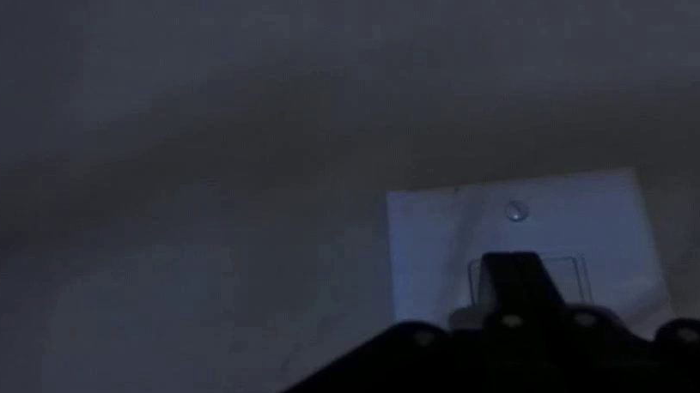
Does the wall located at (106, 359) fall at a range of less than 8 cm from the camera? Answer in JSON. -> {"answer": false}
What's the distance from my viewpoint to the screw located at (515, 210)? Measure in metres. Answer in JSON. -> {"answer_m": 0.189}
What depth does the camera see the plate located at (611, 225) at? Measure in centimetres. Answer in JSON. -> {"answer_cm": 18.3}
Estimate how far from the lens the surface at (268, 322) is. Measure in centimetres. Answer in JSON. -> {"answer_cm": 19.1}
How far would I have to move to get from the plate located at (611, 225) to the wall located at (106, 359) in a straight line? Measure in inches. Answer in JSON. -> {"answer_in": 6.2}
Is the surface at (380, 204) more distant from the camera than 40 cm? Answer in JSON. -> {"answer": false}
